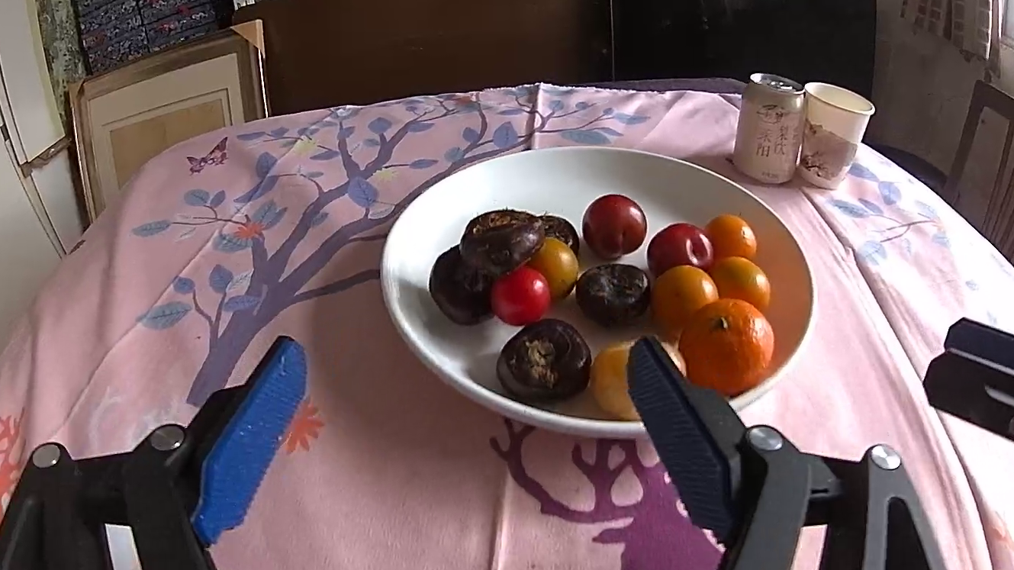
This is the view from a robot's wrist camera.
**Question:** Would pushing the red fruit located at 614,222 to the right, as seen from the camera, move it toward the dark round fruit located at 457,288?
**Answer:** no

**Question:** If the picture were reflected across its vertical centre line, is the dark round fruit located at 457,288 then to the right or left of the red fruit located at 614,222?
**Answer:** right

